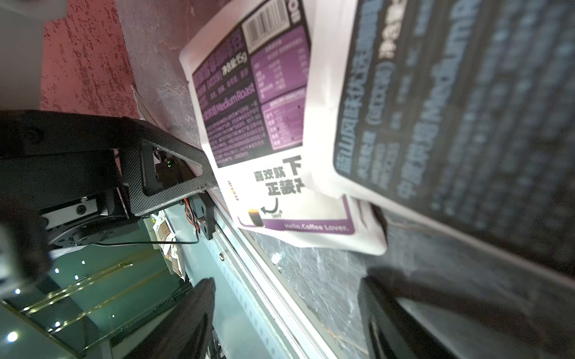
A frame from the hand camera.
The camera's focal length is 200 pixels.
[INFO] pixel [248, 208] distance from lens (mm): 118
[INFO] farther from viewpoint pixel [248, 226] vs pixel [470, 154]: pixel [248, 226]
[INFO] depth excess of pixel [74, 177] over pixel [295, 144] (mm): 39
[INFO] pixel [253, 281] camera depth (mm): 214
